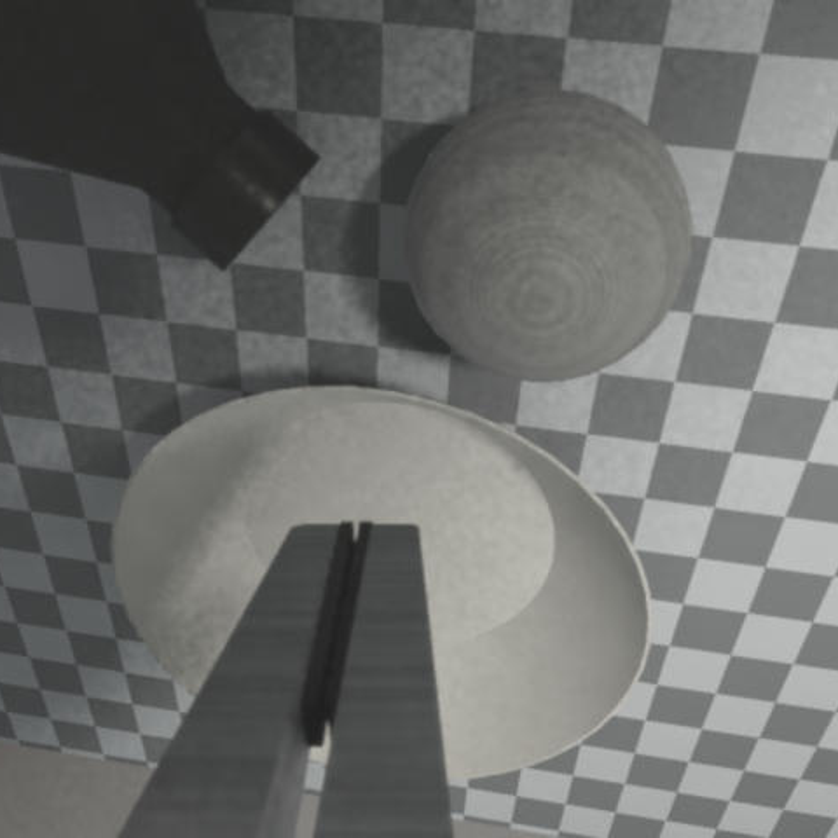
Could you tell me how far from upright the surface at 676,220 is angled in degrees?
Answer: 25
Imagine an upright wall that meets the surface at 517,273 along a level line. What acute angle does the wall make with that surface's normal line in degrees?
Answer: 10
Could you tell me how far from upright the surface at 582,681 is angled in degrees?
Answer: 35
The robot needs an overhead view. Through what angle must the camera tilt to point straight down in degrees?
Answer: 35
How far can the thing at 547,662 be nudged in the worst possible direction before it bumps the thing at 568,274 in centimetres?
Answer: 1.2
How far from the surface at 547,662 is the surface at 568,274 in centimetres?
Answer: 15.0
